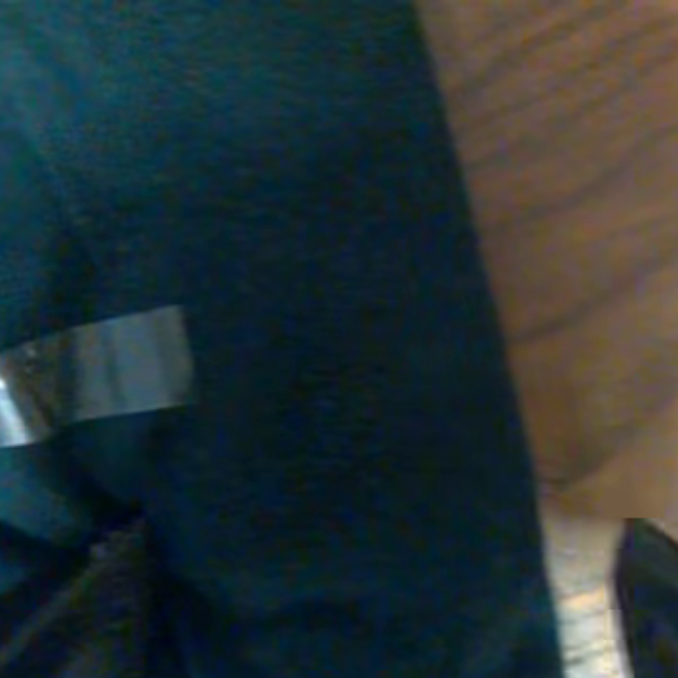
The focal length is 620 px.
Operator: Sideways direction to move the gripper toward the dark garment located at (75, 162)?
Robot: left
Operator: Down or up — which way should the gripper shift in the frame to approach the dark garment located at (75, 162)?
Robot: up
